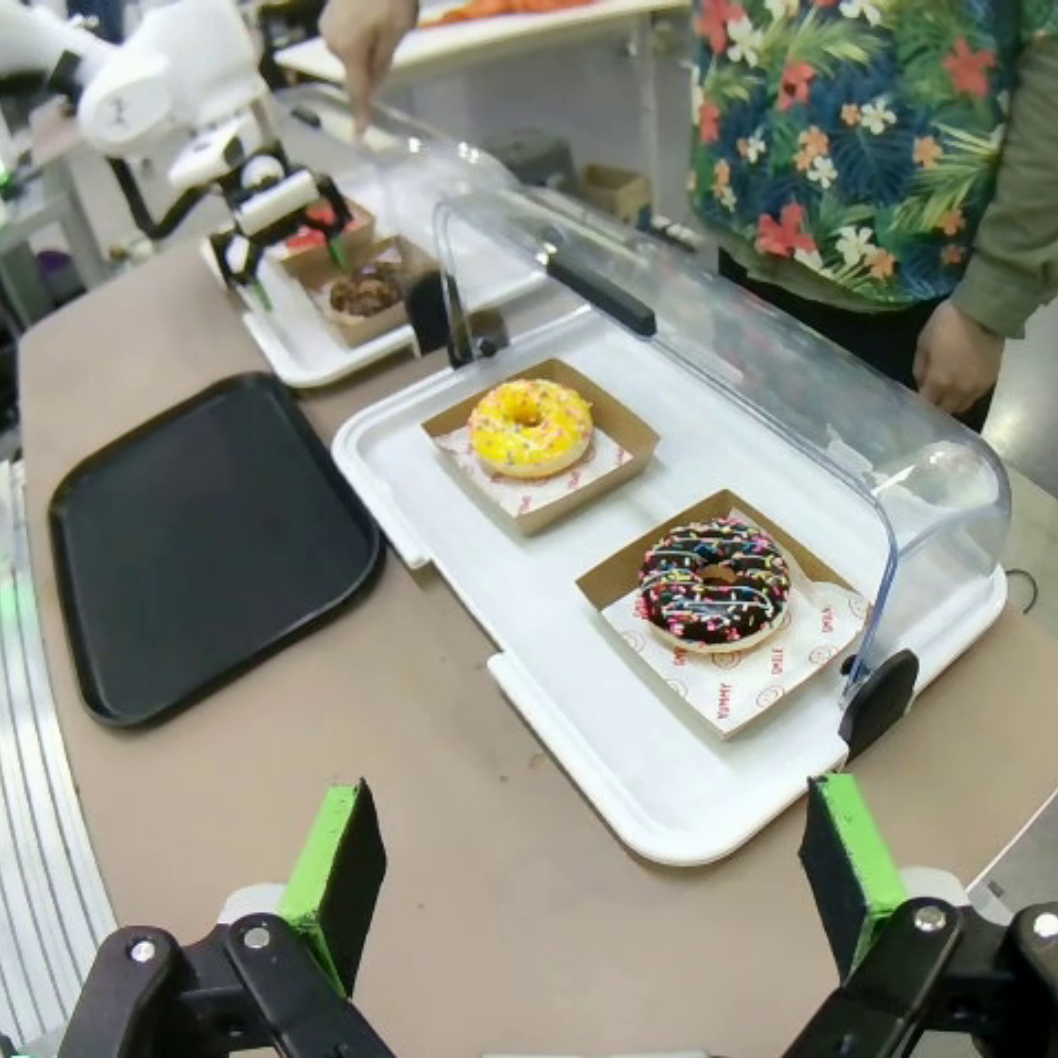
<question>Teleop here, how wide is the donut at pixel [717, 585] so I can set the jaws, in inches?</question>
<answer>3.5</answer>
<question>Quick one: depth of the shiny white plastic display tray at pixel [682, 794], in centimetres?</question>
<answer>42.3</answer>
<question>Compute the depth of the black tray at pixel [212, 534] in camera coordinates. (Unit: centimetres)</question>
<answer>57.3</answer>
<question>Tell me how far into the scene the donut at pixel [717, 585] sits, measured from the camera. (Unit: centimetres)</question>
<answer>47.8</answer>
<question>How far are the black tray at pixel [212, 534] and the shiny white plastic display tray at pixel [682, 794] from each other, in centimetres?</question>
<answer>41.9</answer>
